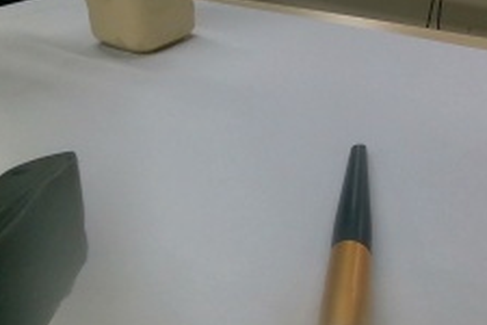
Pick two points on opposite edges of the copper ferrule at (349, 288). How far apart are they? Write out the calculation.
Actual size ≈ 1.6 cm
Endpoints: (325, 284), (368, 291)
Apparent size = sqrt((368 - 325)^2 + (291 - 284)^2) = 44 px
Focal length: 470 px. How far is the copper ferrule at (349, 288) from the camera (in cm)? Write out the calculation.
Distance from the camera = focal length * actual size / apparent size = 470 * 1.6 / 44 = 17.1 cm
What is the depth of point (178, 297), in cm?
18.8
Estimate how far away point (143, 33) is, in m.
0.418
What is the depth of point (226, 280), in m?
0.195
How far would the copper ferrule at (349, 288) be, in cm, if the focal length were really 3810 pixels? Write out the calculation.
Distance from the camera = focal length * actual size / apparent size = 3810 * 1.6 / 44 = 138.5 cm
